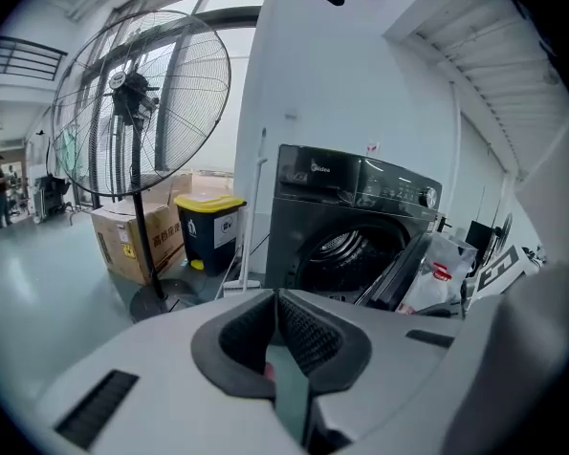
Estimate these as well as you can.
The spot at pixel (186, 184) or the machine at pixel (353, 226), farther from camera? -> My answer is the spot at pixel (186, 184).
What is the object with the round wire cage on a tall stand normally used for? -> It is normally used to circulate air and cool a space.
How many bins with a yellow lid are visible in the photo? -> There is one bin with a yellow lid.
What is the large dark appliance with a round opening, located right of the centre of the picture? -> A front-loading washing machine or dryer.
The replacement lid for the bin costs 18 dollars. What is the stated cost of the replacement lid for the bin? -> The replacement lid costs 18 dollars.
